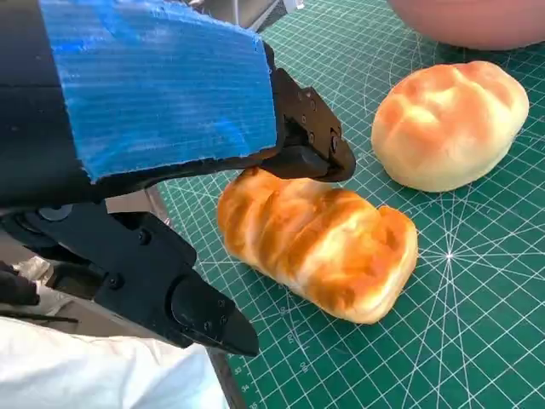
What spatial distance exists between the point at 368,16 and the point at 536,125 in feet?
0.699

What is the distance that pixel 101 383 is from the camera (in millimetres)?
520

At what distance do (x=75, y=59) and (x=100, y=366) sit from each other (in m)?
0.606

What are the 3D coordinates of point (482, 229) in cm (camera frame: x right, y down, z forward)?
(10.7, 1.2, 16.9)

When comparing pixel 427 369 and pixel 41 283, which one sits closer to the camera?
pixel 427 369

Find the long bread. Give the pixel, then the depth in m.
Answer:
(319, 243), 0.142 m

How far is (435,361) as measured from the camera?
14.4cm

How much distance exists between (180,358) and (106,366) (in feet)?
0.584

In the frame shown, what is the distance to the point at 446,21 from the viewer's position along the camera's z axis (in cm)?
20.1

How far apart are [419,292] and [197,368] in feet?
2.221

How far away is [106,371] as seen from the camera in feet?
1.752

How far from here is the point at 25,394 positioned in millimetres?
434

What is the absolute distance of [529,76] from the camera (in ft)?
0.697

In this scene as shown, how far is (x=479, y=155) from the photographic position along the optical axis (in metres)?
0.164

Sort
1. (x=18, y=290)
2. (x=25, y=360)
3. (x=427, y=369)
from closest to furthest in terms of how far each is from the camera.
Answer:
(x=427, y=369)
(x=25, y=360)
(x=18, y=290)

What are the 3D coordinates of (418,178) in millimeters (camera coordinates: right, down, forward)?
(80, -15, 182)

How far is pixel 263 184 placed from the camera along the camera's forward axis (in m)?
0.168

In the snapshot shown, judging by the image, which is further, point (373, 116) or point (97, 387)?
point (97, 387)
